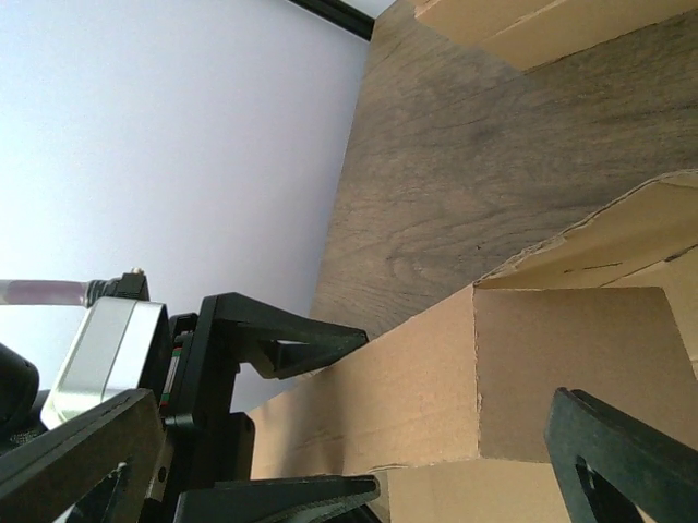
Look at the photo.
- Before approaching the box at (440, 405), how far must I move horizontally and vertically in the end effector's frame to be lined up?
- 2.9 centimetres to the right, then 3.2 centimetres down
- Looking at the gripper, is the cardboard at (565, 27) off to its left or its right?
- right
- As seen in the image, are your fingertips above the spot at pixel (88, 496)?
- yes
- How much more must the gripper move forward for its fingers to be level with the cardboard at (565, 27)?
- roughly 30.3 centimetres
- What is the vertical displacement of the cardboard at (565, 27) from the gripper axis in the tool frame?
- 9.8 centimetres up
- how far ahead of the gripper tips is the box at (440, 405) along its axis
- roughly 3.7 centimetres
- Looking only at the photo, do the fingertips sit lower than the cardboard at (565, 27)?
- yes
